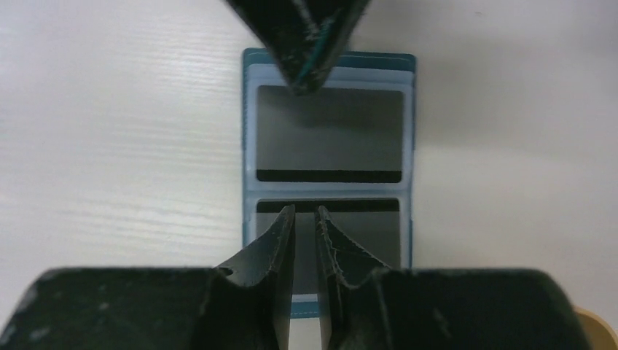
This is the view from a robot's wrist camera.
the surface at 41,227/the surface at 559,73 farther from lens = the surface at 559,73
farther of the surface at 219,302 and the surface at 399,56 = the surface at 399,56
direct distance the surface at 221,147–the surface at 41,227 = 4.3 in
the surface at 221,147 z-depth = 7.3 in
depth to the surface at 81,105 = 6.9 in
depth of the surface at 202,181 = 7.3 in
